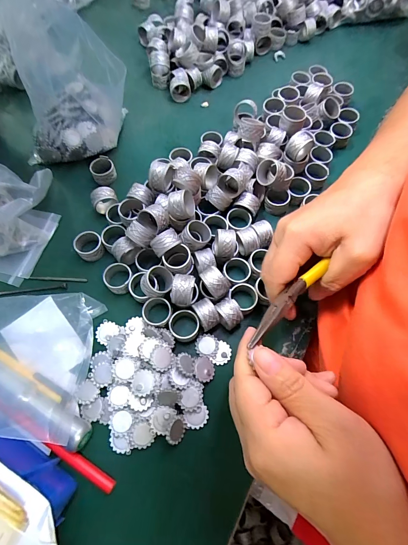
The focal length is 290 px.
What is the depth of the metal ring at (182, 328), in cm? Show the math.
Endpoints: (184, 309), (184, 342)
Real span ≈ 3.1 cm
Span in pixels = 342 - 309 = 33 px
Depth = focal length * real span / span in pixels = 290 * 3.1 / 33 = 27.2 cm
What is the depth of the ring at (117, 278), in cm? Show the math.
Endpoints: (117, 262), (117, 294)
Real span ≈ 3.2 cm
Span in pixels = 294 - 262 = 32 px
Depth = focal length * real span / span in pixels = 290 * 3.2 / 32 = 29.0 cm
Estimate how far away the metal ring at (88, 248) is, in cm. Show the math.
Endpoints: (73, 247), (104, 247)
Real span ≈ 3.3 cm
Span in pixels = 104 - 73 = 31 px
Depth = focal length * real span / span in pixels = 290 * 3.3 / 31 = 30.9 cm
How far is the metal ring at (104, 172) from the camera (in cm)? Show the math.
Endpoints: (96, 158), (109, 185)
Real span ≈ 3.7 cm
Span in pixels = sqrt((109 - 96)^2 + (185 - 158)^2) = 30 px
Depth = focal length * real span / span in pixels = 290 * 3.7 / 30 = 35.8 cm
